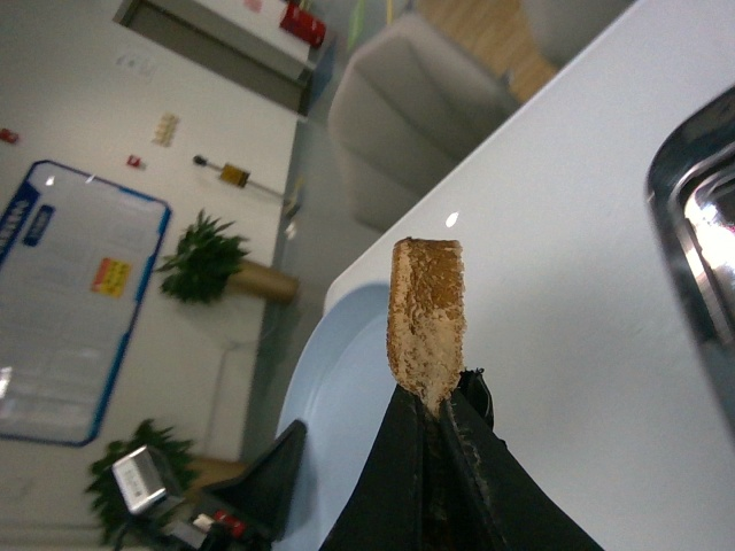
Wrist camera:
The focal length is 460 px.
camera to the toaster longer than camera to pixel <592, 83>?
not in frame

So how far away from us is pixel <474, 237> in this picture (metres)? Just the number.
0.687

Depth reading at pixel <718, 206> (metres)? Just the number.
0.229

